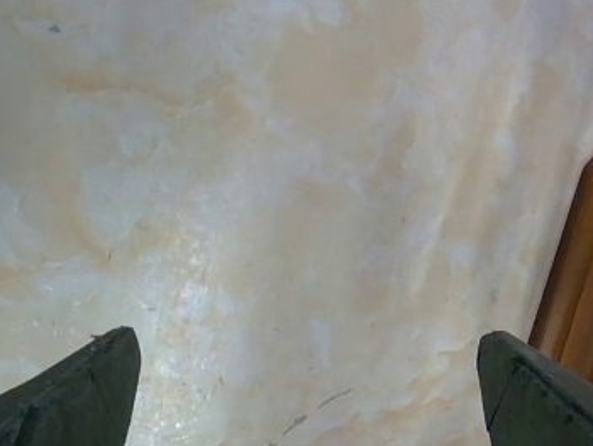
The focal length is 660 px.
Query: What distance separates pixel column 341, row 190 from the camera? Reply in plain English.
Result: The depth is 288 mm.
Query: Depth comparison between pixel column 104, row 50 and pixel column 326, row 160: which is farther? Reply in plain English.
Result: Pixel column 326, row 160, it's more distant.
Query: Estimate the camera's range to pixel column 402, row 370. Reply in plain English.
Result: Maybe 328 mm.
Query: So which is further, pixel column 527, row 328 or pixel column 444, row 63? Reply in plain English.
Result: pixel column 527, row 328
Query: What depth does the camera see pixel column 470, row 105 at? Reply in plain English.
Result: It's roughly 317 mm from the lens.
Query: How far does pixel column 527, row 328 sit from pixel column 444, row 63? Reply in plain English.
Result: Just about 164 mm.
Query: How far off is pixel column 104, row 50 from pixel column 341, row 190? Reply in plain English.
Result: My estimate is 113 mm.
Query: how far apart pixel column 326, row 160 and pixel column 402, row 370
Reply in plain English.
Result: It comes to 118 mm.
